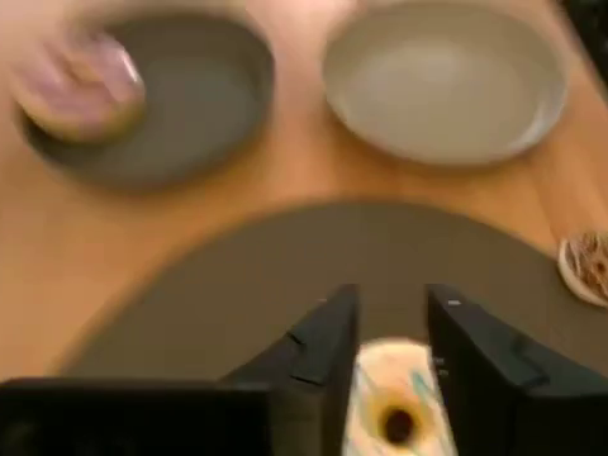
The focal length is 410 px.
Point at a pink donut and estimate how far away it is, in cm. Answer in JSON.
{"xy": [79, 86], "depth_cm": 29.5}
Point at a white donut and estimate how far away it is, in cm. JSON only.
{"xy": [384, 408], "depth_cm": 20.4}
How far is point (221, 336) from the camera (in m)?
0.243
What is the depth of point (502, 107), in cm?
33.9
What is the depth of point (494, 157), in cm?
29.6
